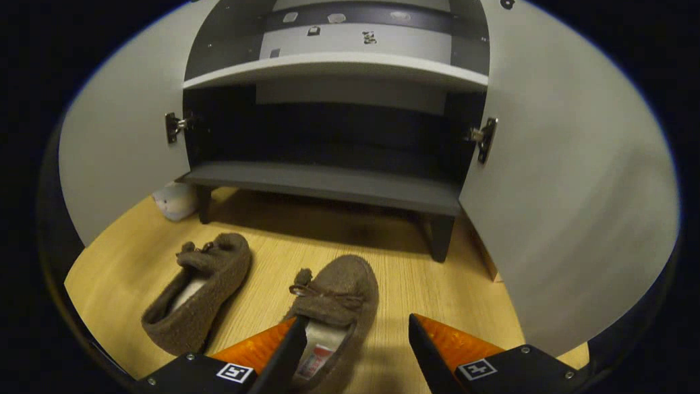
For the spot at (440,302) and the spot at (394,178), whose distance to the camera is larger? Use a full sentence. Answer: Comparing how far the spot at (440,302) and the spot at (394,178) are from the camera, the farther is the spot at (394,178).
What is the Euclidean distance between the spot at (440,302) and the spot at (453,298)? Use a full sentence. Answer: The distance from the spot at (440,302) to the spot at (453,298) is 2.7 centimeters.
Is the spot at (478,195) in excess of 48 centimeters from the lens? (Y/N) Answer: N
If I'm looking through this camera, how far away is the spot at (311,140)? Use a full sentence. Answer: Looking through the camera, the spot at (311,140) is about 52.3 centimeters away.
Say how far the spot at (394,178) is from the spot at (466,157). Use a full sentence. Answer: The straight-line distance between the spot at (394,178) and the spot at (466,157) is 13.2 centimeters.
